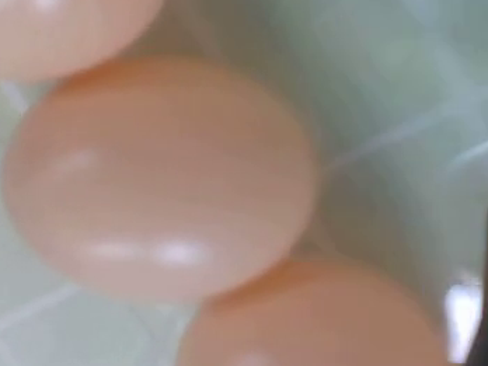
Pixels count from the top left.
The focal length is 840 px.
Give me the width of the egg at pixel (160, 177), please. I'd say 53 mm.
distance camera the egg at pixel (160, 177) The depth is 138 mm.
